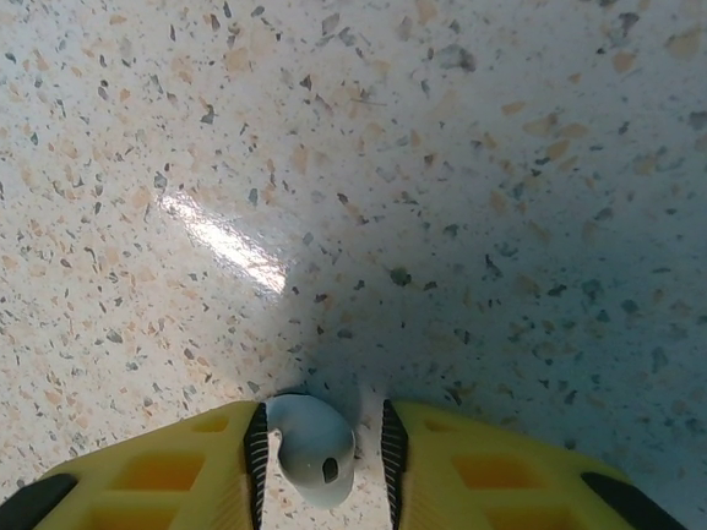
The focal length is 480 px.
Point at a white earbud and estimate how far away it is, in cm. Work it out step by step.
Position in the image: (311, 453)
Edge pixels: (300, 394), (333, 505)
Apparent span = √((333 − 300)² + (505 − 394)²) = 116 px
Actual span ≈ 2.3 cm
Depth = focal length × actual span ÷ apparent span = 480 × 2.3 ÷ 116 = 9.5 cm
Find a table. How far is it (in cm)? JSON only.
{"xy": [292, 132], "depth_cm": 8.4}
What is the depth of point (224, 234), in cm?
9.4
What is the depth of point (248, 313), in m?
0.098
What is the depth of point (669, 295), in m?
0.071
